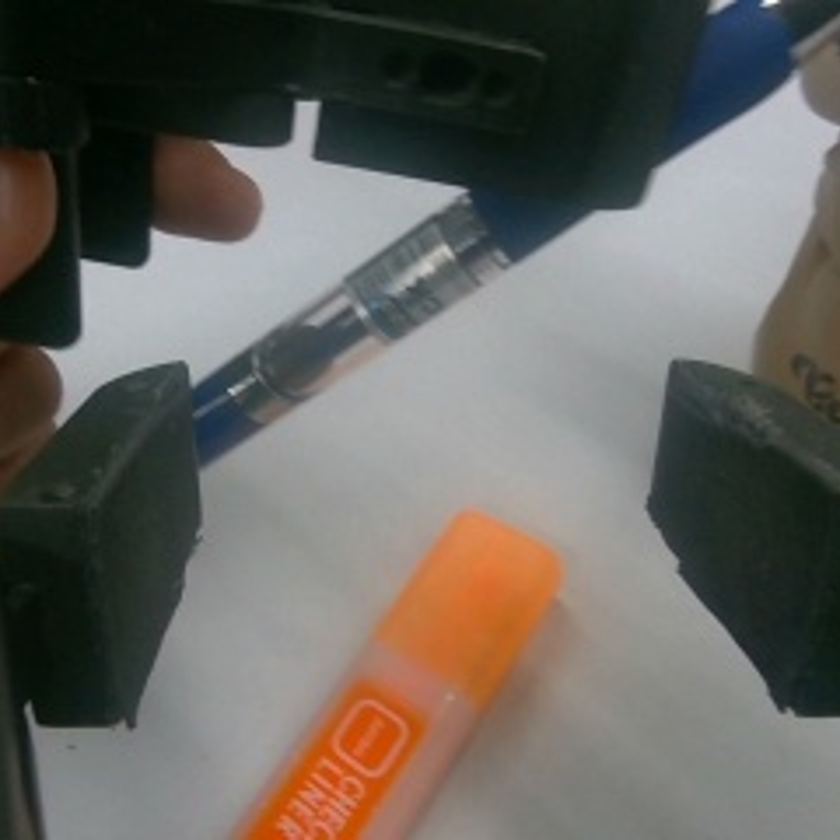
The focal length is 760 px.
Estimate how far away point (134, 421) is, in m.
0.092
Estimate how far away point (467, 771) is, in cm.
14.8
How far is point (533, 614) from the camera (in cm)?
15.5
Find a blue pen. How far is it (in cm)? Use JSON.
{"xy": [491, 229], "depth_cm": 8.5}
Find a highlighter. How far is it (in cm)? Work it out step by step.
Position in the image: (362, 775)
Edge pixels: (354, 666), (464, 741)
Size in the image = sqrt((464 - 354)**2 + (741 - 666)**2) = 133 px
Real size ~ 2.5 cm
Distance = focal length * real size / size in the image = 760 * 2.5 / 133 = 14.3 cm
